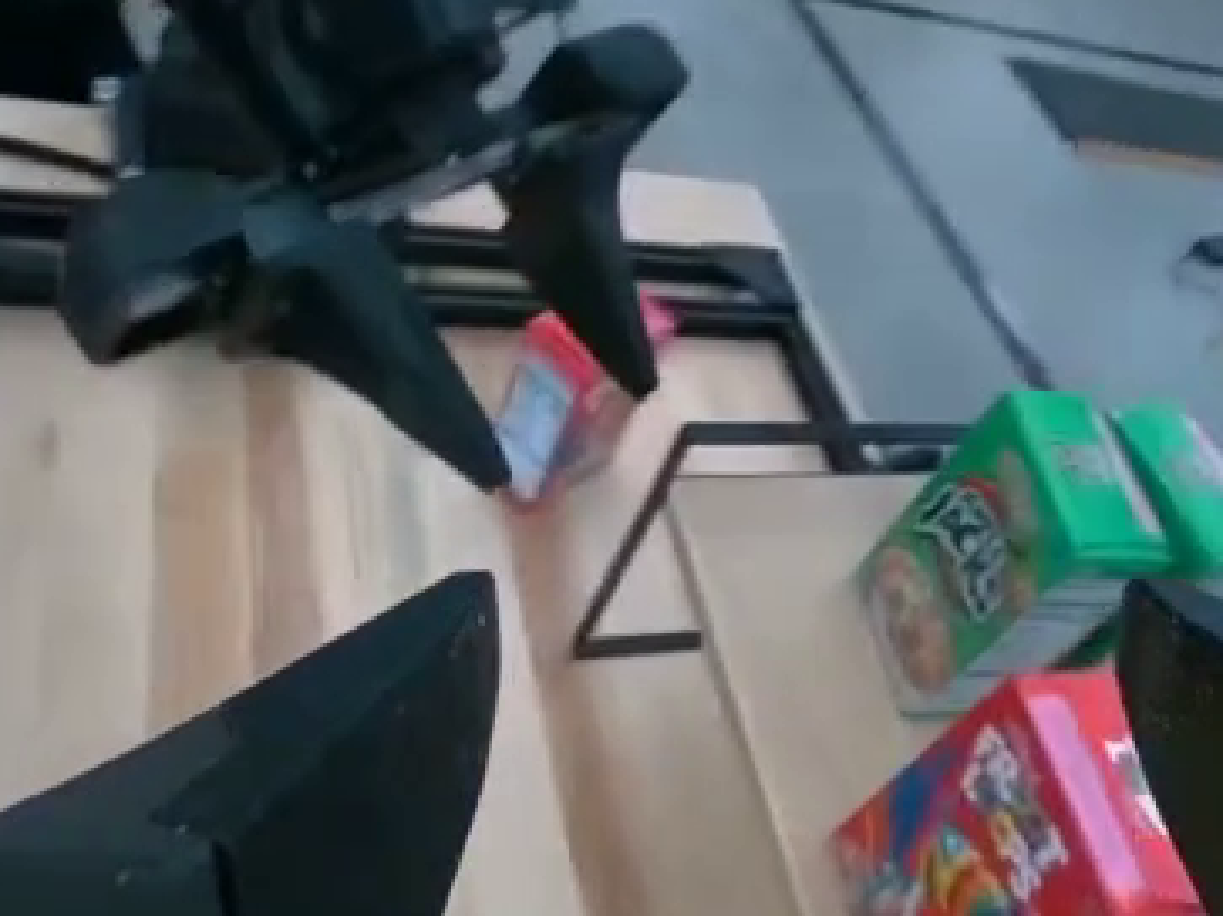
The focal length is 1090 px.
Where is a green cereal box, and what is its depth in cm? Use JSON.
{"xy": [995, 570], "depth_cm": 39.1}
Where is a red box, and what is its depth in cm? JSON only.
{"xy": [1019, 887], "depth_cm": 30.0}
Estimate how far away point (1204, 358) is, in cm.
274.5
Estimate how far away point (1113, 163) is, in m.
3.29
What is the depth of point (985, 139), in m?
3.08
